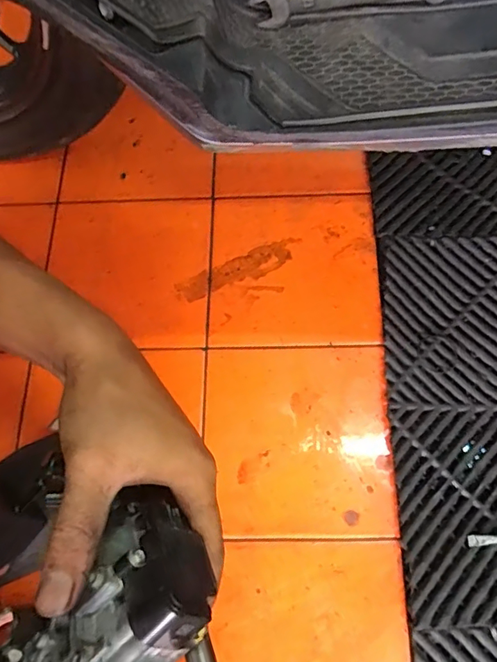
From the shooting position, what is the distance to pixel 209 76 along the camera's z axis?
0.921 ft

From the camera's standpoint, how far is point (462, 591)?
1.439 ft

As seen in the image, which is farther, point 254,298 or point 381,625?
point 254,298

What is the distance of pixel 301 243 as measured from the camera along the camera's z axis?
1.941 ft

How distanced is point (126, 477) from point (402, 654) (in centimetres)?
36.0

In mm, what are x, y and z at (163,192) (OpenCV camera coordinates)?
(-108, -179, 642)

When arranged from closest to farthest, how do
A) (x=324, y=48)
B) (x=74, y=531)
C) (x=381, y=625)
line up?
1. (x=74, y=531)
2. (x=324, y=48)
3. (x=381, y=625)

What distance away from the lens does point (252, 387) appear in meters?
0.53

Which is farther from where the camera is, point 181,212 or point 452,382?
point 181,212

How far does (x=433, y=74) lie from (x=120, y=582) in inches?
12.74

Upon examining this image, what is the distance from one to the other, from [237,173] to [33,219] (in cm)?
27.1

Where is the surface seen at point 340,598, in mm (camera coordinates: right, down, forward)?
(88, 256, 454)

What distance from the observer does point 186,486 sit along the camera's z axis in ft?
0.79

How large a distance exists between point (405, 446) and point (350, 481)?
0.07 meters

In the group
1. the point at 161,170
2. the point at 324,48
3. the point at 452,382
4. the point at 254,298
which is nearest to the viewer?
the point at 324,48

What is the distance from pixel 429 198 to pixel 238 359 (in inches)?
12.39

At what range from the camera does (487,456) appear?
490 mm

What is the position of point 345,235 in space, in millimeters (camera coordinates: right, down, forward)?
(119, -116, 591)

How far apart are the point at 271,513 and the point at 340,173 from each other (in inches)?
16.73

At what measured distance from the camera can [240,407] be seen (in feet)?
1.72

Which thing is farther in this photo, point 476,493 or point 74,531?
point 476,493

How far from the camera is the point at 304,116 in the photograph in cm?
29.7

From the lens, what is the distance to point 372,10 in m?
0.32
